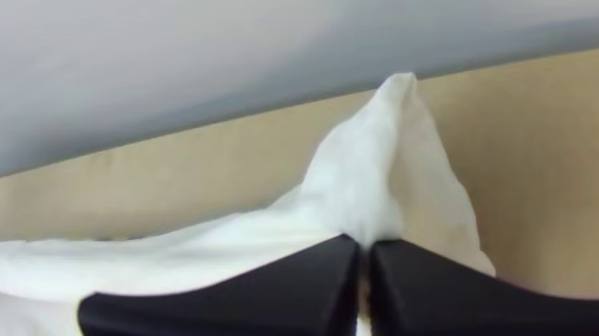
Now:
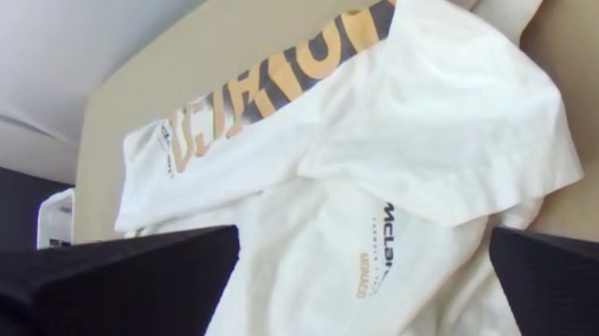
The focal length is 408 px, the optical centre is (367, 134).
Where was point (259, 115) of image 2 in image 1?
out of view
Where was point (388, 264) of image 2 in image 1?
out of view
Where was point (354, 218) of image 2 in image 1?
out of view
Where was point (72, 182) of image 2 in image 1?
out of view
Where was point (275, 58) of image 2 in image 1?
hidden
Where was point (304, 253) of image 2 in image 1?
out of view
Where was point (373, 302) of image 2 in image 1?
out of view
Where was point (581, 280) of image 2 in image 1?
on the gripper
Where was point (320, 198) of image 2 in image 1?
out of view
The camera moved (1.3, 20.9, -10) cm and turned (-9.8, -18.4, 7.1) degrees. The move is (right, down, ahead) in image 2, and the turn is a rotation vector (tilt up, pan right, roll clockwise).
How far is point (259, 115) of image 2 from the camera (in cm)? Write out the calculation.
In image 1: out of view, so can't triangulate
Depth by eye ≈ 38.9 cm
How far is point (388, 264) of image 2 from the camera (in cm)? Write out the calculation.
In image 1: out of view, so can't triangulate
Depth by eye ≈ 28.0 cm
